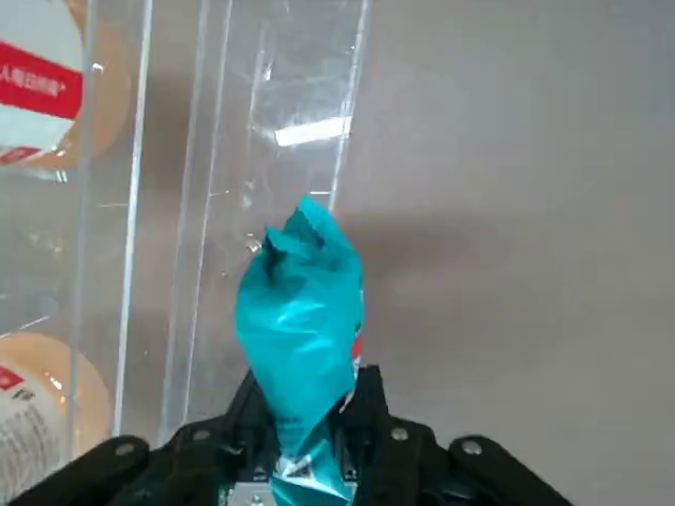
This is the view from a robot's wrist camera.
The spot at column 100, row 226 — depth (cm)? 23.4 cm.
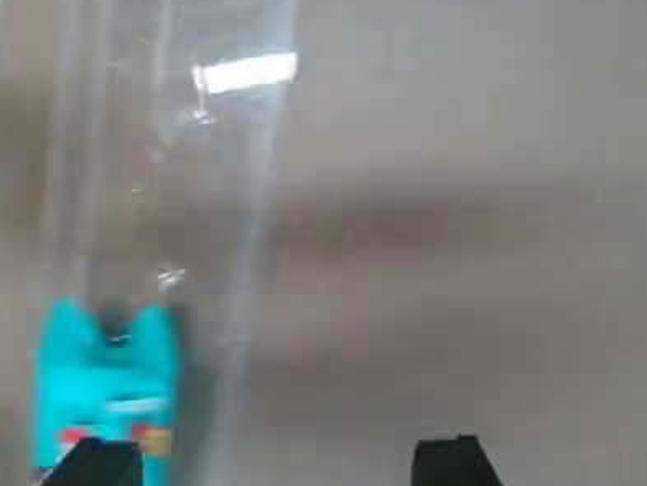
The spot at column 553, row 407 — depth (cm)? 25.6 cm.
